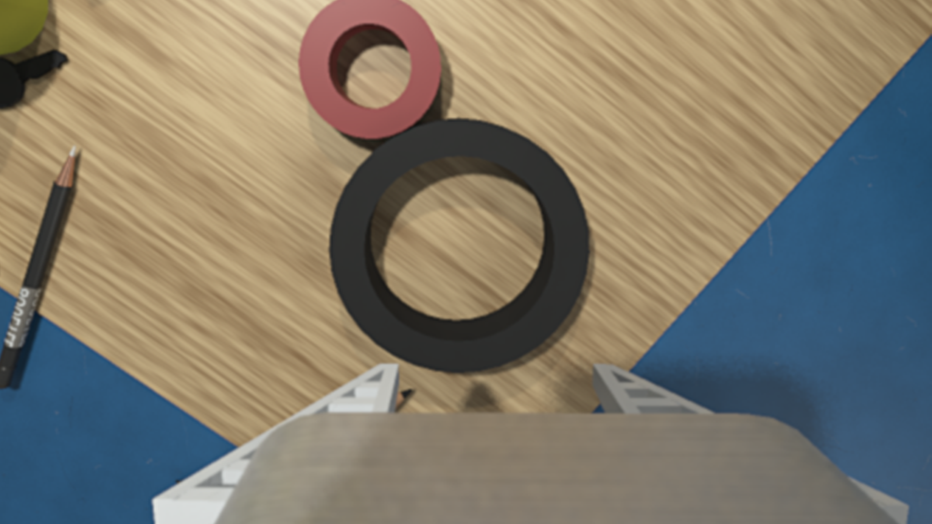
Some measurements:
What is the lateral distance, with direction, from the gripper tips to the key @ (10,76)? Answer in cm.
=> 19.4cm left
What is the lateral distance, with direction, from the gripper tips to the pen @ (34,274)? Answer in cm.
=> 19.2cm left
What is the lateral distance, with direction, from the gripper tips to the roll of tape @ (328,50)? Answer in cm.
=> 5.9cm left
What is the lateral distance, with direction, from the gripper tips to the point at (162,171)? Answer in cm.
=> 13.6cm left
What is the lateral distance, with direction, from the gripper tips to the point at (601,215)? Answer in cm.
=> 5.4cm right
